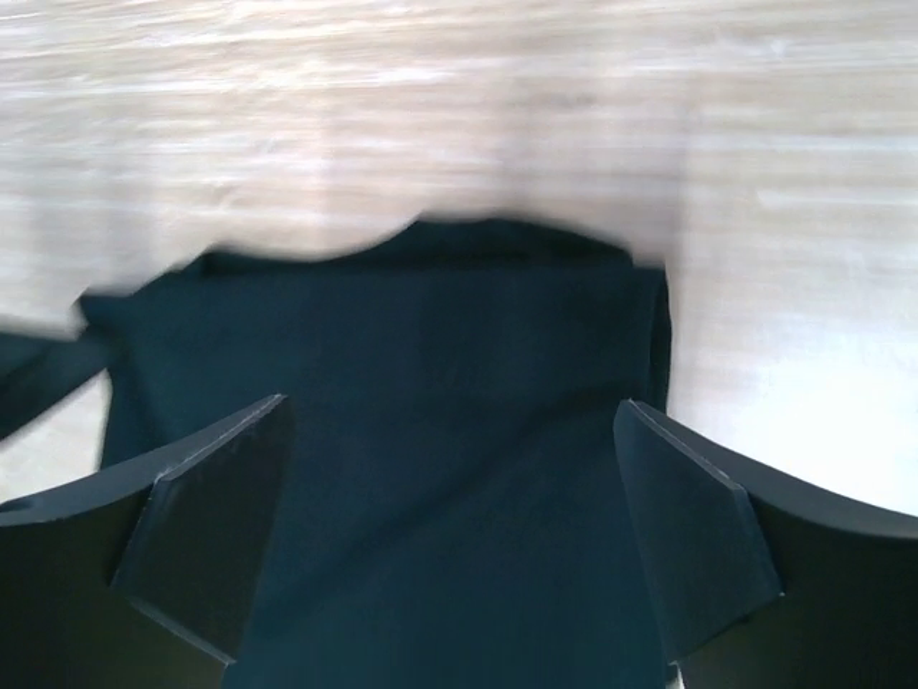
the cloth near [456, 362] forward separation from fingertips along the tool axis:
7 centimeters
